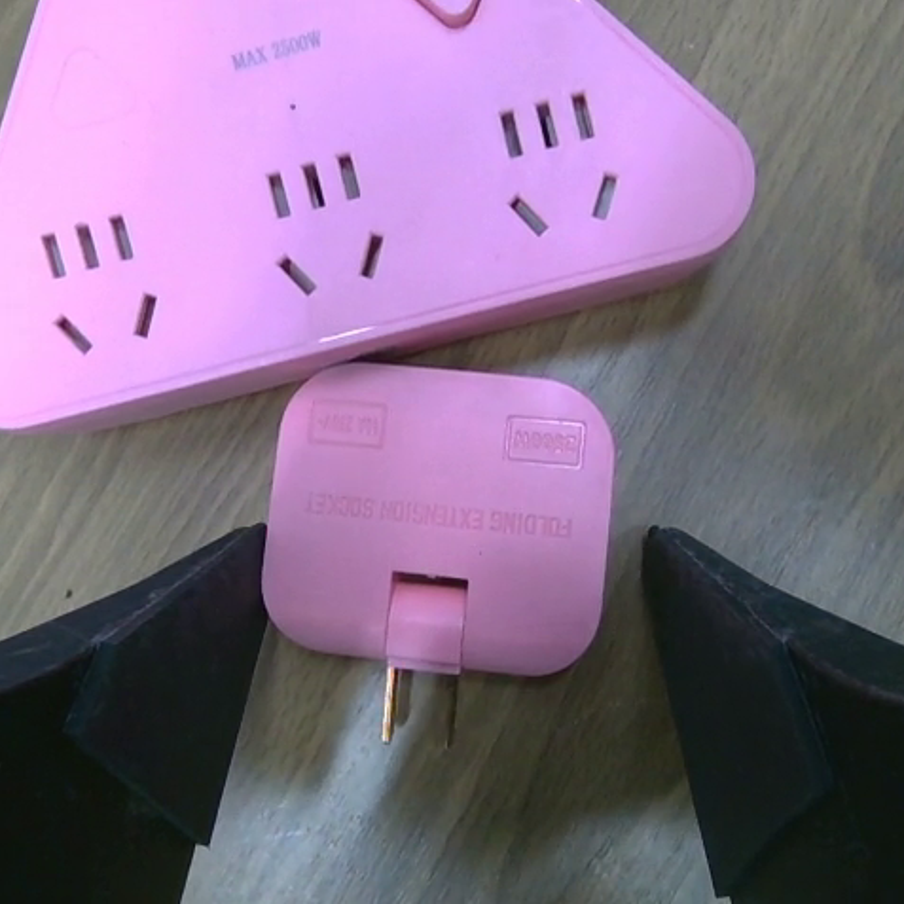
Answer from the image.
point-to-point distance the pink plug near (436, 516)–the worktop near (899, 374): 4 inches
